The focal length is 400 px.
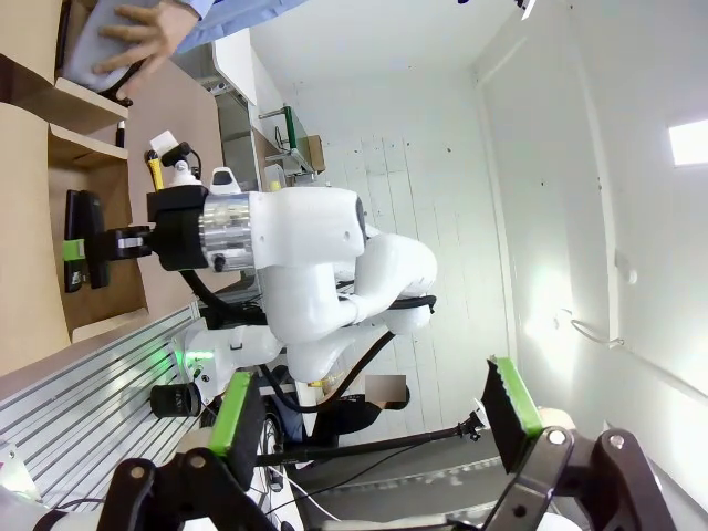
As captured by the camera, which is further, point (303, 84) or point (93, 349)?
point (303, 84)

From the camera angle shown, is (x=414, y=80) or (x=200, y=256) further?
(x=414, y=80)

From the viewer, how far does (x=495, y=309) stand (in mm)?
3714

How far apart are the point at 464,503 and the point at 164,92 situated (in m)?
3.15

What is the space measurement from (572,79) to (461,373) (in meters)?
2.82

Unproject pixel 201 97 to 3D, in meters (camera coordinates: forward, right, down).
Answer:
(1.035, -0.443, -0.506)

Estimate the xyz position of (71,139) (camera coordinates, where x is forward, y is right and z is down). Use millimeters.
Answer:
(366, -328, -153)

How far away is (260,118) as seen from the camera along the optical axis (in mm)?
2132

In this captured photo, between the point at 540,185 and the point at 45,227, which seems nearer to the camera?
the point at 45,227

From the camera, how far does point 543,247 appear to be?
9.581 ft

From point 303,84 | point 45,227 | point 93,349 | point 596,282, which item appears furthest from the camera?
point 303,84

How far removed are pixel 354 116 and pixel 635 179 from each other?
8.268 feet

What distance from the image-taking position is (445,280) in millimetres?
3690

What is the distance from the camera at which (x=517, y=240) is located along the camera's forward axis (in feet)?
11.07

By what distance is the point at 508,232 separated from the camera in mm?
3532

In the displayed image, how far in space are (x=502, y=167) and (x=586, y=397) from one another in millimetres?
2107

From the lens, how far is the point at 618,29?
1514mm

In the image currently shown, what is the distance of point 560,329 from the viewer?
280.7 centimetres

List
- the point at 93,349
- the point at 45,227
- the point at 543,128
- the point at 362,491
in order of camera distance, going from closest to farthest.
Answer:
1. the point at 45,227
2. the point at 93,349
3. the point at 543,128
4. the point at 362,491

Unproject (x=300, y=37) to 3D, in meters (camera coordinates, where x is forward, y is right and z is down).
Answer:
(2.682, -0.410, -1.789)

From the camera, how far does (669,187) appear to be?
1493 mm

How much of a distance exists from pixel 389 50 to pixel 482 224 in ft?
5.89

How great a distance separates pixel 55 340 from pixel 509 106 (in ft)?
11.30
